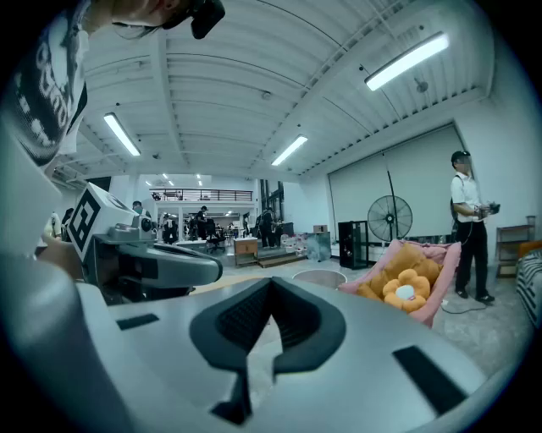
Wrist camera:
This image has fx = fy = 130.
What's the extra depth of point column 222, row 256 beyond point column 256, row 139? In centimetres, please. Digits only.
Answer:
78
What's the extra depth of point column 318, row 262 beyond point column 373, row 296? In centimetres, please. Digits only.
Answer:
260
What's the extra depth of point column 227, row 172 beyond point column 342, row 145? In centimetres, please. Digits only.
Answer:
79
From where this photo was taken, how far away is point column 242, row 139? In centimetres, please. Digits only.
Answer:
240
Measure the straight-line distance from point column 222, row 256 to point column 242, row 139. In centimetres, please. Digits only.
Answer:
297
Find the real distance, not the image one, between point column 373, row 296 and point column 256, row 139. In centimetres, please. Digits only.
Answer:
298
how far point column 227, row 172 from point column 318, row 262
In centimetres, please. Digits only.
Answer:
358
